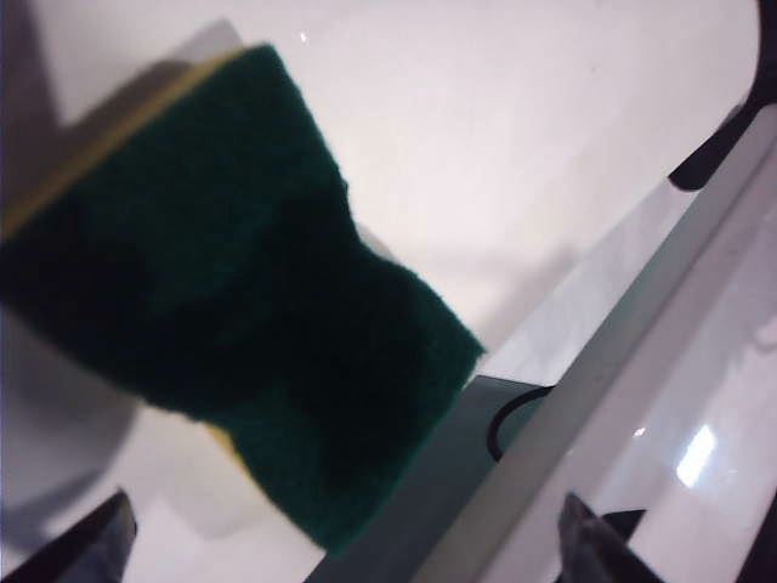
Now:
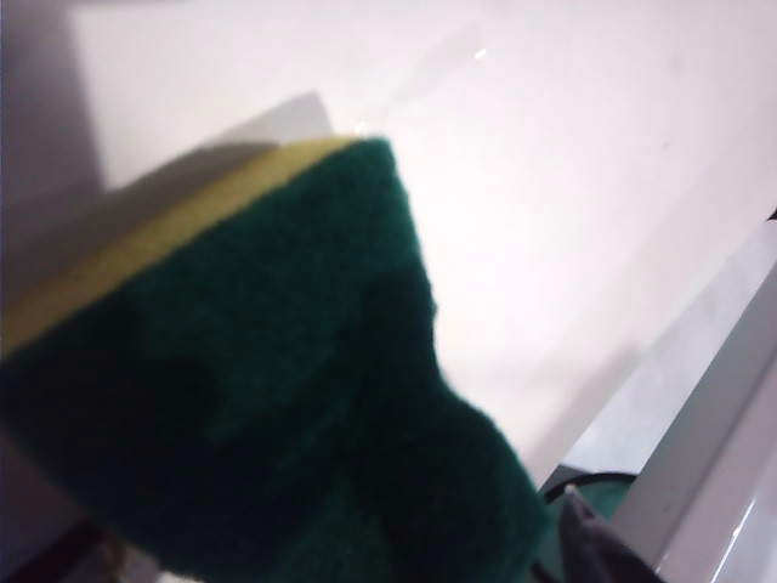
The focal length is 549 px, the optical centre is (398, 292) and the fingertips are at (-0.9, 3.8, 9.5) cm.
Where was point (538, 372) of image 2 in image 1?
[478, 261]
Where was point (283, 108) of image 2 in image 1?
[200, 37]
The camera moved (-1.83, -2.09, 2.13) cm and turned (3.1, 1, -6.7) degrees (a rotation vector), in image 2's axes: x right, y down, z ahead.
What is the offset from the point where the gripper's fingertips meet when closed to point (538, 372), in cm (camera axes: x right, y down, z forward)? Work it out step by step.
In image 1: (478, 261)
Lens distortion: small
With the camera's turn undone = (478, 261) rotated by (-3.1, -1, 6.7) degrees = (469, 300)
Shift in y = 300 − 372 = -72 px
Pixels from centre = 300 − 292 = 8 px
Depth = (focal length × move down − pixels from centre × move ahead) / shift = (549 × (-2.09) − 8 × 2.13) / (-72) = (-1147.41 − 17.04) / (-72) = -1164.45 / (-72) = 16.2 cm
Right of the camera = (x − centre x) × depth / focal length = (538 − 398) × 16.2 / 549 = 4.1 cm
Down from the camera = (y − centre y) × depth / focal length = (372 − 292) × 16.2 / 549 = 2.4 cm
Offset = (right, down, depth) − fingertips = (4.1, 2.4, 16.2) − (-0.9, 3.8, 9.5) = (5.0, -1.4, 6.7) cm
Between the fingers? no
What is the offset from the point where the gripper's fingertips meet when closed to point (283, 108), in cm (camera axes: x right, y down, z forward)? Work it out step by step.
In image 1: (200, 37)
Lens distortion: small
With the camera's turn undone = (200, 37) rotated by (-3.1, -1, 6.7) degrees = (223, 50)
Shift in x = 223 − 283 = -60 px
Pixels from centre = 223 − 398 = -175 px
Depth = (focal length × move right − pixels from centre × move ahead) / shift = (549 × (-1.83) − (-175) × 2.13) / (-60) = (-1004.67 − (-372.75)) / (-60) = -631.92 / (-60) = 10.5 cm
Right of the camera = (x − centre x) × depth / focal length = (283 − 398) × 10.5 / 549 = -2.2 cm
Down from the camera = (y − centre y) × depth / focal length = (108 − 292) × 10.5 / 549 = -3.5 cm
Offset = (right, down, depth) − fingertips = (-2.2, -3.5, 10.5) − (-0.9, 3.8, 9.5) = (-1.3, -7.3, 1.0) cm
Between the fingers? no
